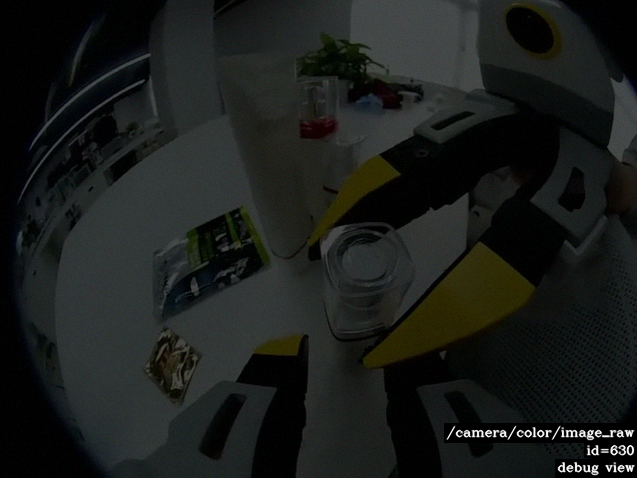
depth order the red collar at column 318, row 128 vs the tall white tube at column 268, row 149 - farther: the red collar
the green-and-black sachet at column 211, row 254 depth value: 9 inches
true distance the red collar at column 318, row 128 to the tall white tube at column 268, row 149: 2 inches
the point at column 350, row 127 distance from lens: 21 inches
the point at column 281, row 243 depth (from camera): 6 inches
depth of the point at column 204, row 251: 9 inches
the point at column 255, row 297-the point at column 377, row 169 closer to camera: the point at column 377, row 169
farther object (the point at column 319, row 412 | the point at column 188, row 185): the point at column 188, row 185
